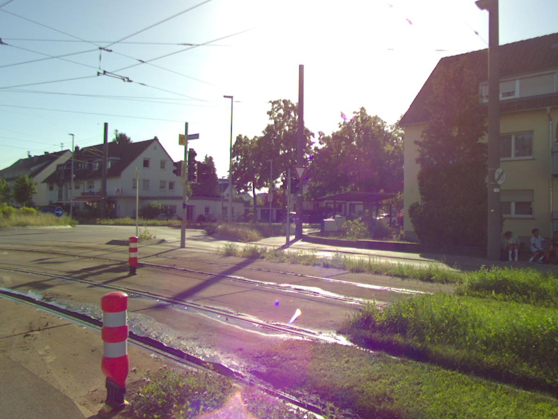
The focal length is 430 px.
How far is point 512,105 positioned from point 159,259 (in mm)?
17537

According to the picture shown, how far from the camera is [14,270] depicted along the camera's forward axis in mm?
10177

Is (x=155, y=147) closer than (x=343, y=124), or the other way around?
(x=343, y=124)

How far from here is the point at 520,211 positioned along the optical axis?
20.3m

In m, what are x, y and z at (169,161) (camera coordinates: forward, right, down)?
(59.70, -15.18, -6.50)

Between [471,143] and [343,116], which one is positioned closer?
[471,143]

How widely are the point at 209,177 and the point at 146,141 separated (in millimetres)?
47134

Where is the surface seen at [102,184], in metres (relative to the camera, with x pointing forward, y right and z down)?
(58.81, -23.88, -3.34)

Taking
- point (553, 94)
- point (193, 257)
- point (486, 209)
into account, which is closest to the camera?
point (193, 257)

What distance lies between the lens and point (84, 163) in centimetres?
6478

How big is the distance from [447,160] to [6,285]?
50.9 feet

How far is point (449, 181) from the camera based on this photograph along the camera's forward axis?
684 inches

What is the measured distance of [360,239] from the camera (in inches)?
914

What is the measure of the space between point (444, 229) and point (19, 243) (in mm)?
17015

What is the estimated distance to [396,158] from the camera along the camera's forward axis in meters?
52.8

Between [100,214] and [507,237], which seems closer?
[507,237]

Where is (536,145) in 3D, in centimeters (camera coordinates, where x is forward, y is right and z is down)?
(1941, 1208, -290)

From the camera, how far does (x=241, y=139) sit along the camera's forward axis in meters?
54.1

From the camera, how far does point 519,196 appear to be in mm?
19986

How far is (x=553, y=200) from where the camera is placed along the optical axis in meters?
18.9

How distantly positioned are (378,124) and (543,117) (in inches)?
1092

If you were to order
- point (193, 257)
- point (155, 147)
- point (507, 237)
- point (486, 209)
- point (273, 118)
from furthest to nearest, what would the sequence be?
point (155, 147) → point (273, 118) → point (486, 209) → point (507, 237) → point (193, 257)

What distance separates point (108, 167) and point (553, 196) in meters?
53.8
